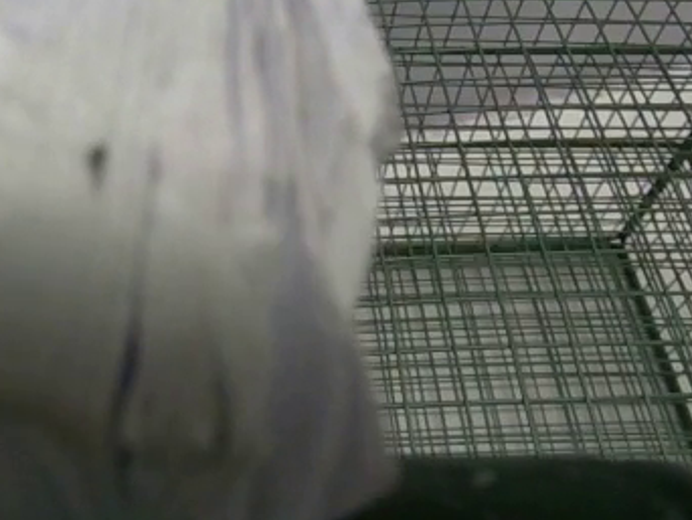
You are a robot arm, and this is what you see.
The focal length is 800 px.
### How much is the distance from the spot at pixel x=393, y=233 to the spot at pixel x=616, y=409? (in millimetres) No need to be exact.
Roughly 150 mm

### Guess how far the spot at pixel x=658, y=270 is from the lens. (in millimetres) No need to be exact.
Roughly 480 mm

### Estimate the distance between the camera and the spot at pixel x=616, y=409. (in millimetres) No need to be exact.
Roughly 432 mm

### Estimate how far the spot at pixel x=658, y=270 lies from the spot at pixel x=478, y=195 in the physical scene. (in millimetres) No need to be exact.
Roughly 107 mm

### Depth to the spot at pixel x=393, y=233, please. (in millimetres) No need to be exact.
Roughly 480 mm

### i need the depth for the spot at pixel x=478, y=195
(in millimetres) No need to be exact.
Roughly 494 mm

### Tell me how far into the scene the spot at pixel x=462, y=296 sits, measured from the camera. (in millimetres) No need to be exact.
Roughly 461 mm

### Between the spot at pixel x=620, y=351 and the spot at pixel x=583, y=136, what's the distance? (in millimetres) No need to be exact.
Roughly 116 mm

